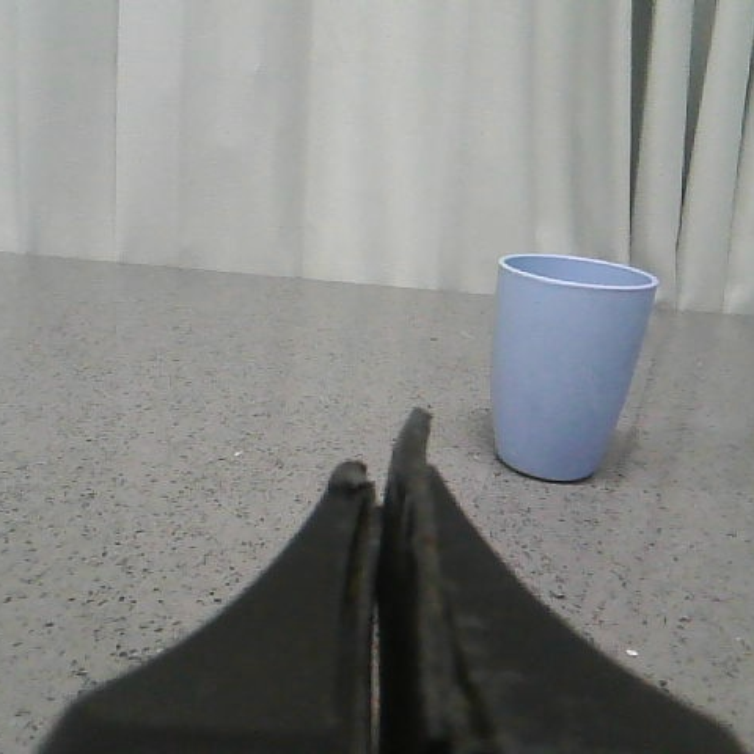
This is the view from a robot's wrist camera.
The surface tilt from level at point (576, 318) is 84°.
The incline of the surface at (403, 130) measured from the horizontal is 87°.
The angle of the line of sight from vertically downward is 71°.
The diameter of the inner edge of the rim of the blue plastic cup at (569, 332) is 7.5 cm.
